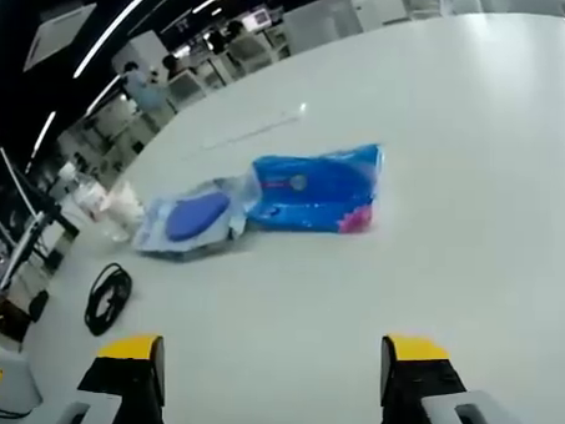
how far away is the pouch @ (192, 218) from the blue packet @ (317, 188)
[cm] 16.8
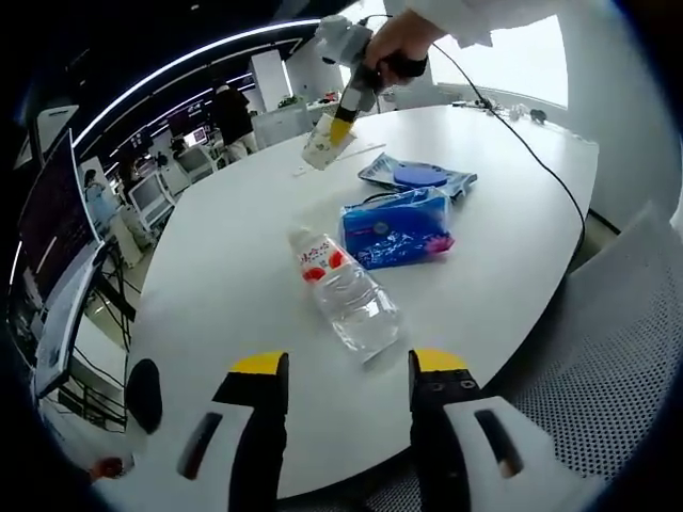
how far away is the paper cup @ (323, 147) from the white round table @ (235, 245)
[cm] 22.7
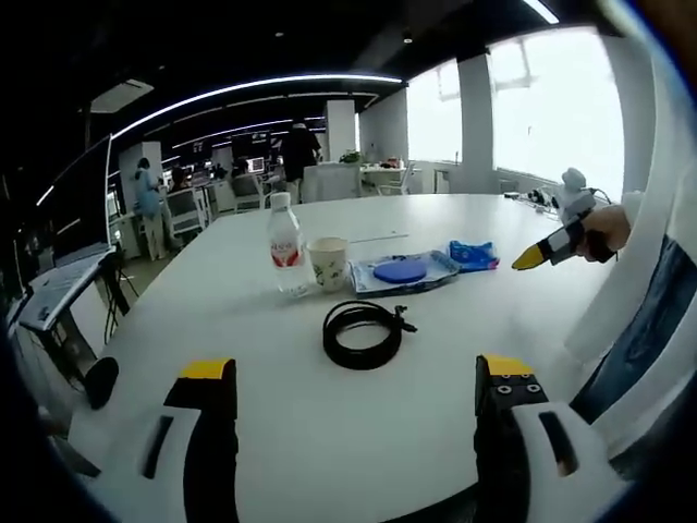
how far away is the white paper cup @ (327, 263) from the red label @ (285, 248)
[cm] 7.1
